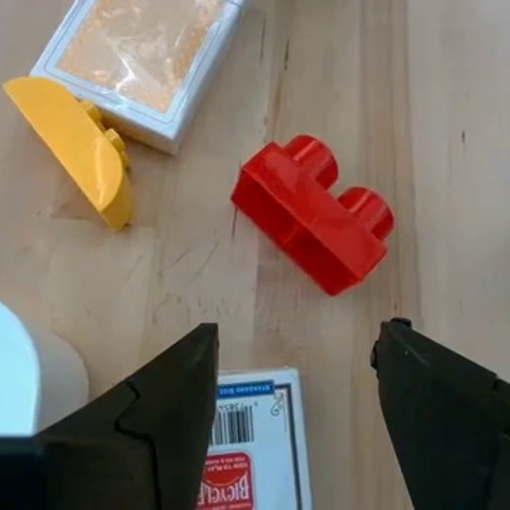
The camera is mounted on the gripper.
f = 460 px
From the middle of the image, which direction, left or right, should a sideways sweep go so that it meets the yellow block located at 81,149 on its way to the border? Left.
Would the yellow block located at 81,149 be in the half of this photo touching the neighbouring image if the neighbour went on the left? Yes.
A horizontal scan of the image sees the orange card pack located at 138,57 before the blue-and-white card pack located at 251,454. At which edge, right or left, does the scan finish? Right.
In which direction, leftward or rightward from the camera, would a sideways sweep of the orange card pack located at 138,57 bring it into contact with the red two-stud block located at 316,214? Rightward.
Pulling a blind down over this picture from the top, which disappears first: the orange card pack located at 138,57 or the blue-and-white card pack located at 251,454? The orange card pack.
If the photo is trimmed a little at a time from the bottom, which of the orange card pack located at 138,57 or the blue-and-white card pack located at 251,454 gets cut off first? The blue-and-white card pack.
